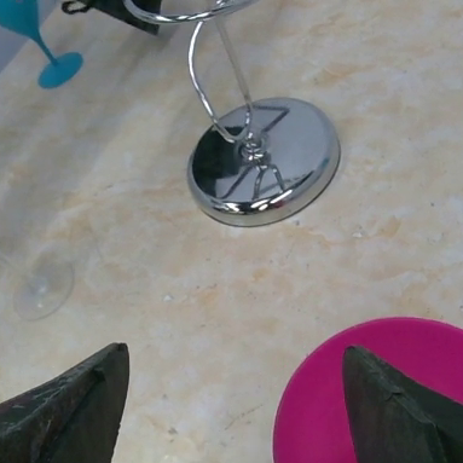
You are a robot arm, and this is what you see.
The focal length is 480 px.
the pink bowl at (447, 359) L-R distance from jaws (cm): right by 7.0
